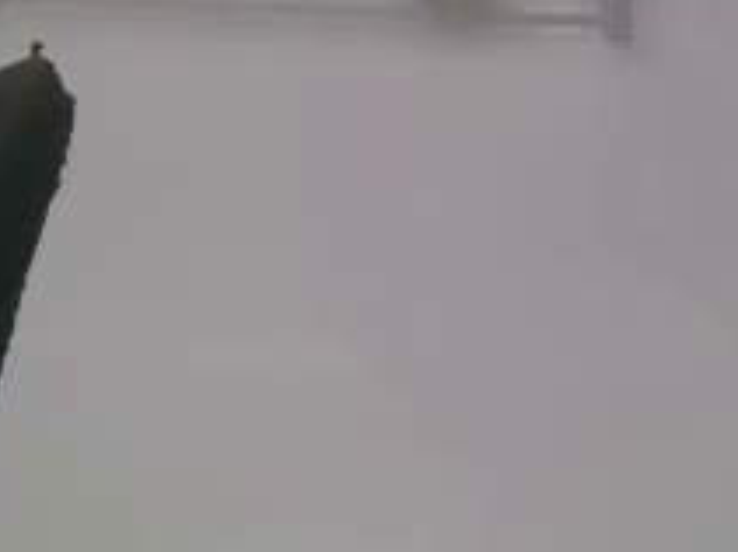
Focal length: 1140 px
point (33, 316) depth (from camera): 31.1cm
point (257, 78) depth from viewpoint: 38.4cm
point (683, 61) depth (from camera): 39.6cm
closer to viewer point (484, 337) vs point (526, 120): Point (484, 337)
